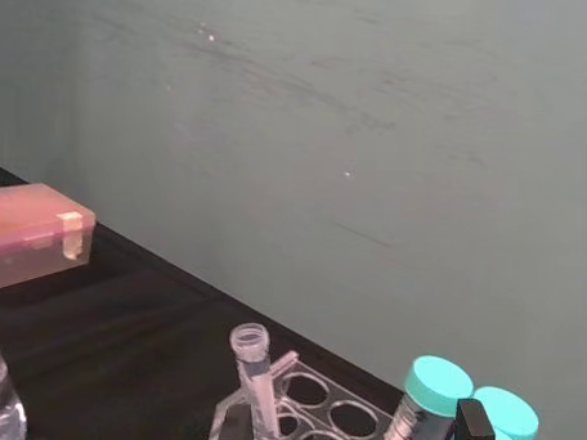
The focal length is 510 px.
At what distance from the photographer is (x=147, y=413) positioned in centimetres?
35.4

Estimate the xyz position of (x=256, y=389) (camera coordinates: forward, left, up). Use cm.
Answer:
(26.0, 1.9, -8.7)

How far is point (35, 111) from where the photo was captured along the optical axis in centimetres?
117.9

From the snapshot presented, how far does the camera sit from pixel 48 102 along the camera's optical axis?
1.149m

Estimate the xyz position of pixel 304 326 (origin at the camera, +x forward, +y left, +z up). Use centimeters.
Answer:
(92.5, -2.1, -19.5)

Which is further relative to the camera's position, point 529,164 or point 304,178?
point 304,178

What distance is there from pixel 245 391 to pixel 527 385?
621 millimetres

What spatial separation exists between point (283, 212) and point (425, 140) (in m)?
0.281

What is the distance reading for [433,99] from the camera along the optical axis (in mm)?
716

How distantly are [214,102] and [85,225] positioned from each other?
48.1 cm

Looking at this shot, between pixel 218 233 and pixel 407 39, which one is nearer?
pixel 407 39

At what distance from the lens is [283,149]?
0.863 metres

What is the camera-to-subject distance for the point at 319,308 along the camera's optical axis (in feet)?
2.947

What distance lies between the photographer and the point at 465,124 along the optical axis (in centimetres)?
69.8

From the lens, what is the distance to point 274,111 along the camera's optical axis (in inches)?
33.67

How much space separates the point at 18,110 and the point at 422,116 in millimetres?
954

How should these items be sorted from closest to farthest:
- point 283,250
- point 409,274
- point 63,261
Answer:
point 63,261 → point 409,274 → point 283,250

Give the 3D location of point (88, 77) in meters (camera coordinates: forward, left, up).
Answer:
(1.060, 0.412, 0.286)

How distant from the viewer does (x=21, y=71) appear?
3.848ft

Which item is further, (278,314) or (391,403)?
(278,314)

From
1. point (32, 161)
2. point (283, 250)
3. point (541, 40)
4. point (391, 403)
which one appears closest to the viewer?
point (391, 403)

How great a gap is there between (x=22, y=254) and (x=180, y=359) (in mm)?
163

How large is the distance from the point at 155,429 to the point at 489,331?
0.559 m
